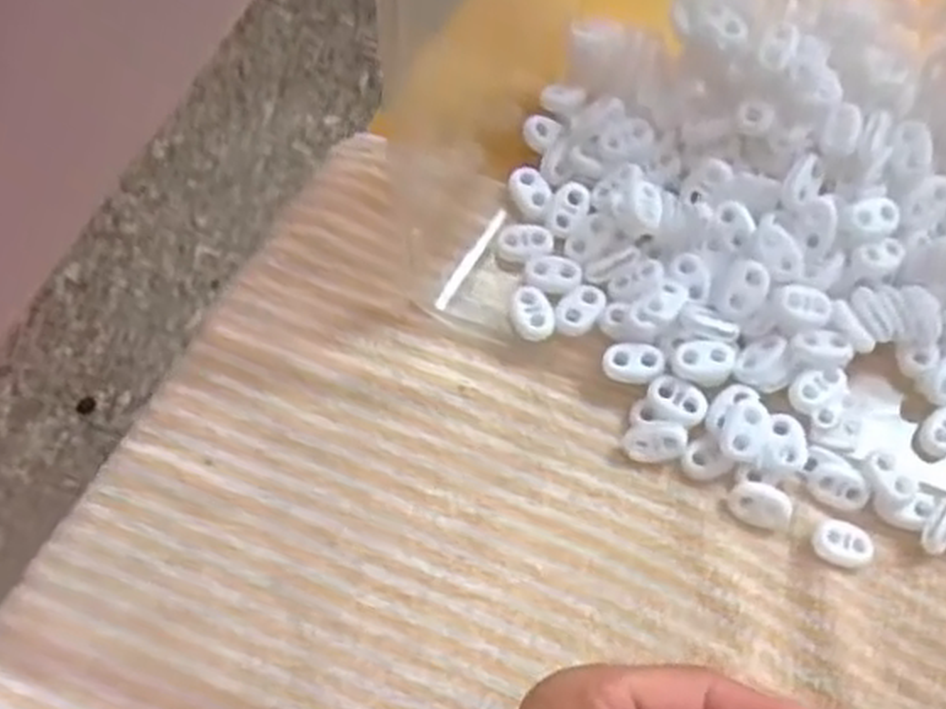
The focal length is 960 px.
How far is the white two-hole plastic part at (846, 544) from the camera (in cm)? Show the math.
Opposite edges: (810, 544), (874, 544)
Real size ~ 2.2 cm
Size in pixels = 874 - 810 = 64 px
Distance = focal length * real size / size in pixels = 960 * 2.2 / 64 = 33.0 cm
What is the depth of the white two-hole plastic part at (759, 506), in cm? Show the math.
Opposite edges: (726, 494), (792, 516)
Real size ~ 2.5 cm
Size in pixels = sqrt((792 - 726)**2 + (516 - 494)**2) = 70 px
Distance = focal length * real size / size in pixels = 960 * 2.5 / 70 = 34.3 cm
